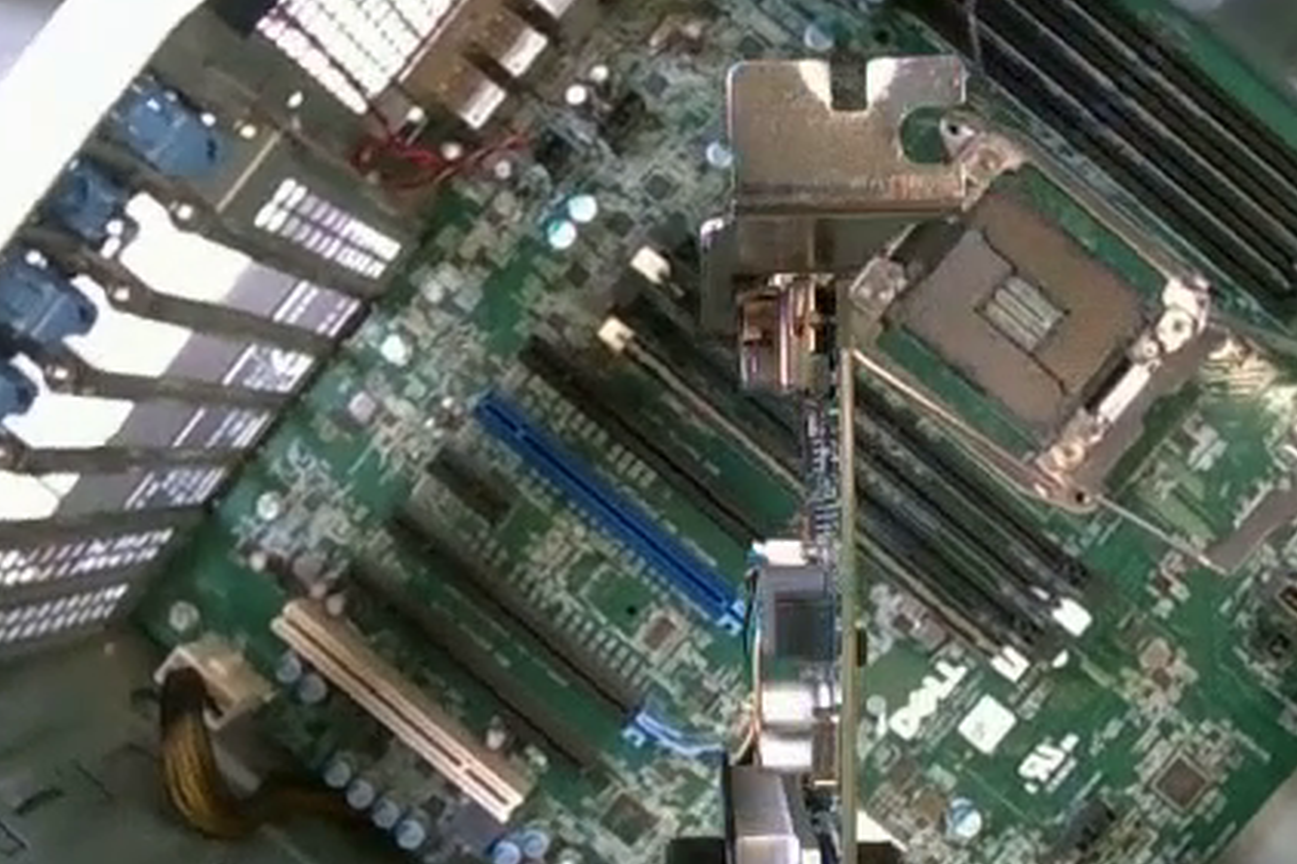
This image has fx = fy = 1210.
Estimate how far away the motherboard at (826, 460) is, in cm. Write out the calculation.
Actual span ≈ 28.7 cm
Opposite edges: (466, 170), (1258, 808)
Span in the image = √((1258 - 466)² + (808 - 170)²) = 1017 px
Depth = focal length × actual span / span in the image = 1210 × 28.7 / 1017 = 34.1 cm
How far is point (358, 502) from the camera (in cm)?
34.8
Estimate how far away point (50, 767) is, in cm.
28.2
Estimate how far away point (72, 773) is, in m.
0.287
